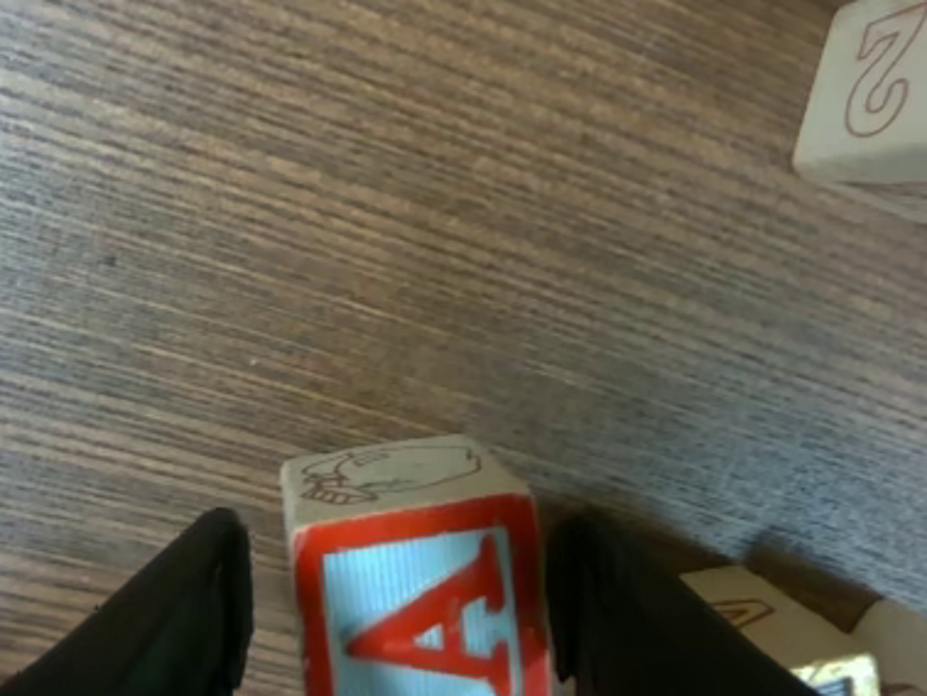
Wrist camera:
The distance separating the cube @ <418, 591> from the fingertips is 0.6cm.
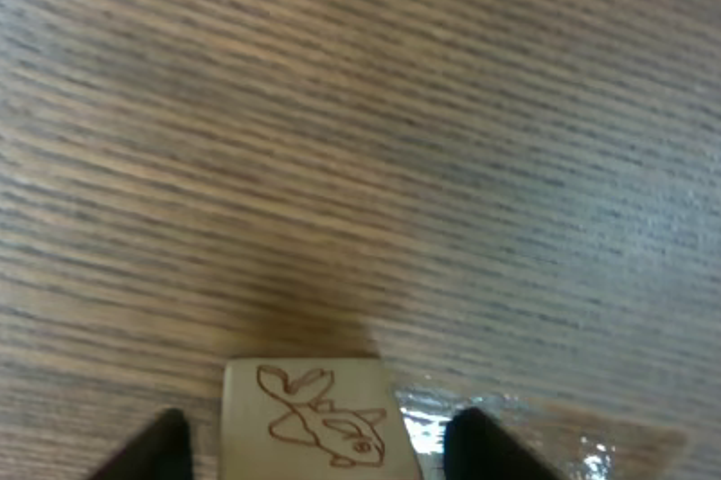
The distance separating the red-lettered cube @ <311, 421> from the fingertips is 0.4cm.
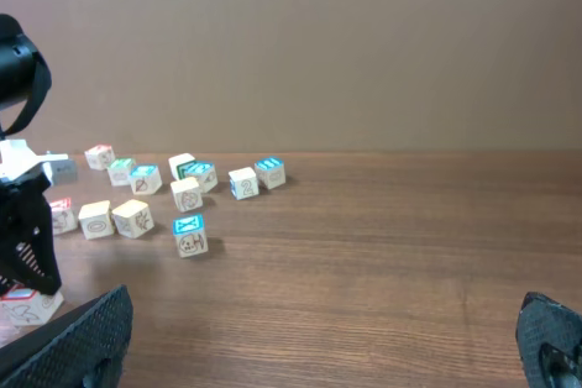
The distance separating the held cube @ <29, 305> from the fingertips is 35.4cm.
